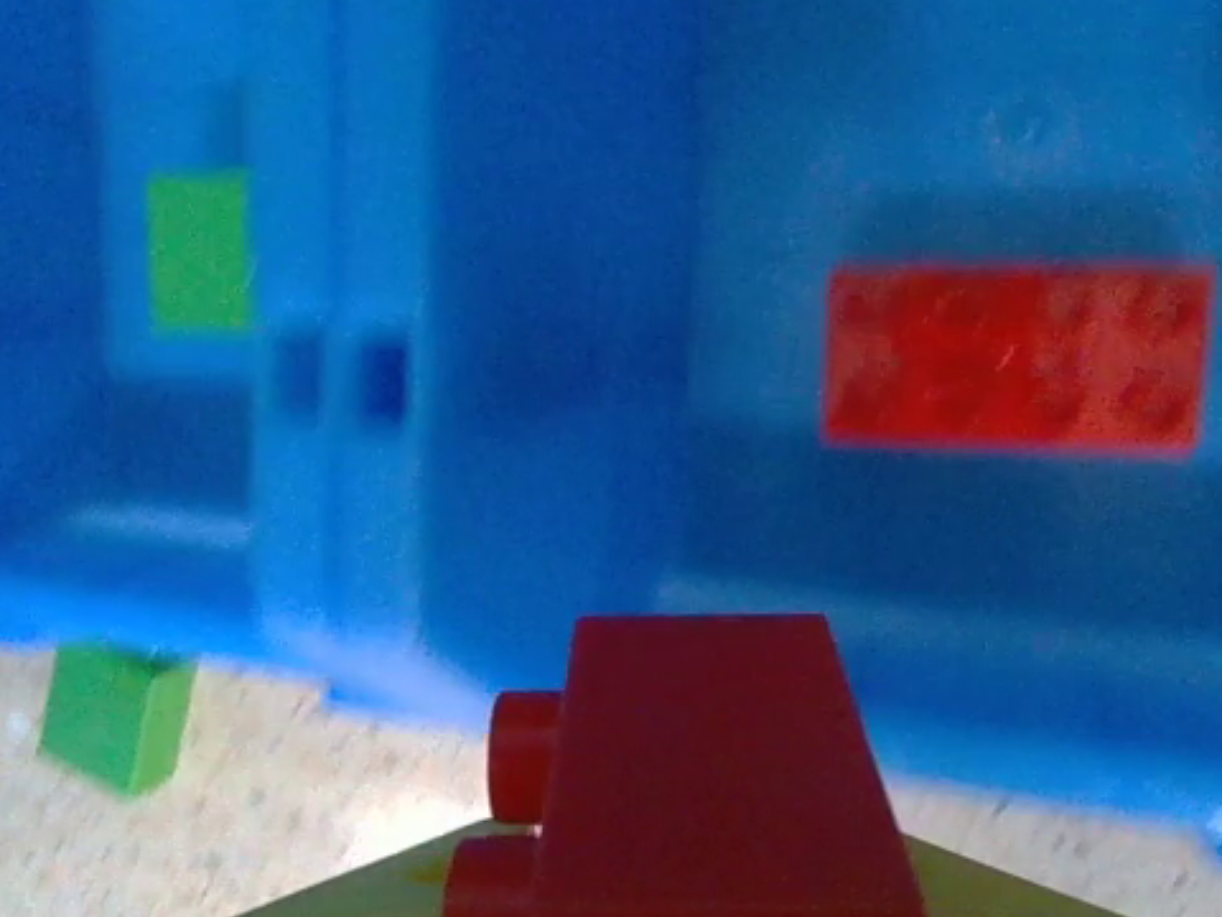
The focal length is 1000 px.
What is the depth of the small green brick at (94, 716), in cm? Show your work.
Physical size ≈ 3.6 cm
Edges: (45, 708), (181, 732)
Apparent size = sqrt((181 - 45)^2 + (732 - 708)^2) = 138 px
Distance from the camera = focal length * physical size / apparent size = 1000 * 3.6 / 138 = 26.1 cm
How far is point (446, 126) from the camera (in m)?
0.106
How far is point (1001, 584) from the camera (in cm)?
19.8
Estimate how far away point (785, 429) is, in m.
0.205
